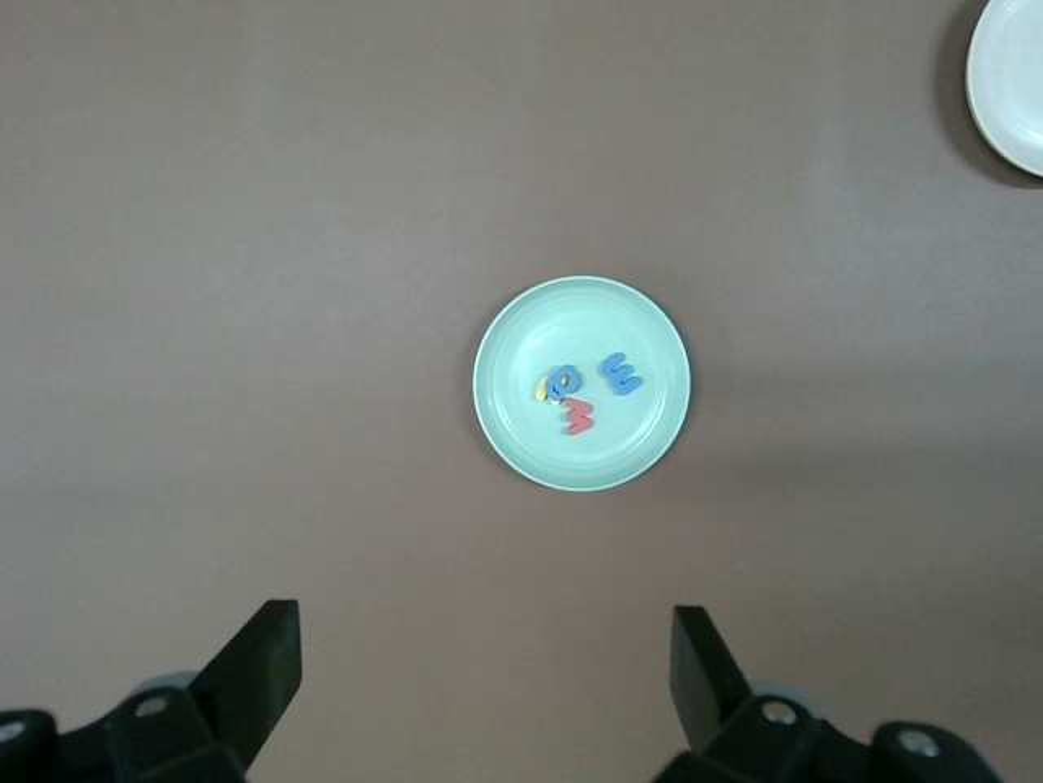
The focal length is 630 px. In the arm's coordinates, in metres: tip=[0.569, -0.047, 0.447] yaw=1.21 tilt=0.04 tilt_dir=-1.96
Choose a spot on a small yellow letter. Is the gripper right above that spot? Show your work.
Small yellow letter: pixel (541, 392)
Going straight down, the gripper lands at: (536, 423)
Offset right in the picture ≈ 0.006 m
Offset up in the picture ≈ 0.029 m
Picture right, in the arm's axes = (cos(yaw), sin(yaw)) = (cos(1.21), sin(1.21)) = (0.353, 0.936)
Picture up, in the arm's axes = (-sin(yaw), cos(yaw)) = (-0.936, 0.353)
Move = offset right × picture right + offset up × picture up = 0.006 × (0.353, 0.936) + 0.029 × (-0.936, 0.353) = (-0.025, 0.016) m
Goal = tip + move = (0.569, -0.047) + (-0.025, 0.016) = (0.544, -0.031) m
Length of the move = √((-0.025)² + 0.016²) = 0.030 m
Lined up (within 0.02 m)? 0.030 ≥ 0.02, so no
